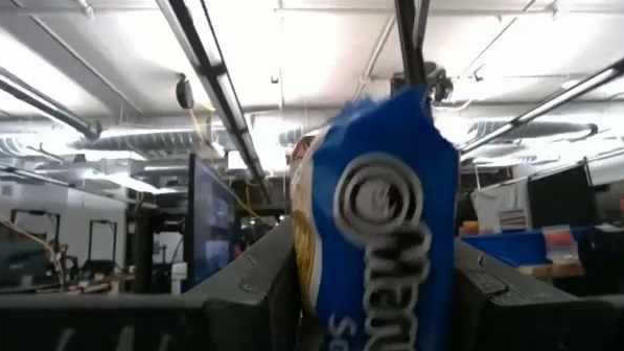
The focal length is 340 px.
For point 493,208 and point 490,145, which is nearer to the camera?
point 493,208

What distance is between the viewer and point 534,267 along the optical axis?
2.017m

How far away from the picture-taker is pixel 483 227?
3.156 meters

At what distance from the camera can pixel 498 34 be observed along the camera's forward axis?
327.3 cm

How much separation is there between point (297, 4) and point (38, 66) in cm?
261.7

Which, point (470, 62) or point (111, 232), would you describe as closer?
point (470, 62)

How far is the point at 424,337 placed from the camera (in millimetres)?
68

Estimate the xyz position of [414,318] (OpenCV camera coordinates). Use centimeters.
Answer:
(2.1, 2.9, 6.8)

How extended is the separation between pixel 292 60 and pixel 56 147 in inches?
129.69

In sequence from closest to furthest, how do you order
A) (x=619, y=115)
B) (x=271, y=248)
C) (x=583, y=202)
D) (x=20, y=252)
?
(x=271, y=248) → (x=583, y=202) → (x=20, y=252) → (x=619, y=115)

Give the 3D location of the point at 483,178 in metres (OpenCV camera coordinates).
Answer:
(2.652, 0.040, 5.140)

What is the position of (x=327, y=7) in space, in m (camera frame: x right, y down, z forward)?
(0.141, -1.502, 3.008)

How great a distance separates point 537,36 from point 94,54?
436.9 centimetres

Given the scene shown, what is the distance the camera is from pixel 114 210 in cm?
524.3

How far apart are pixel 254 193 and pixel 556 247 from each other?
3.981 m

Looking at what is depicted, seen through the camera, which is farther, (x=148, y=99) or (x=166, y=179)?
(x=166, y=179)

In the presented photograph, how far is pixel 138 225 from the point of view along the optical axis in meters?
1.044

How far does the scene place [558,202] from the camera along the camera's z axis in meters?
2.860

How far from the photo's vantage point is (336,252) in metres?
0.069

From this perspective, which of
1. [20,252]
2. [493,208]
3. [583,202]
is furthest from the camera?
[20,252]

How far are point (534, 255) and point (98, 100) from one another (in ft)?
14.887

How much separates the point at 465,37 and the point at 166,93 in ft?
10.822

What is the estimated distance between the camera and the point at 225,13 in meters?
2.982
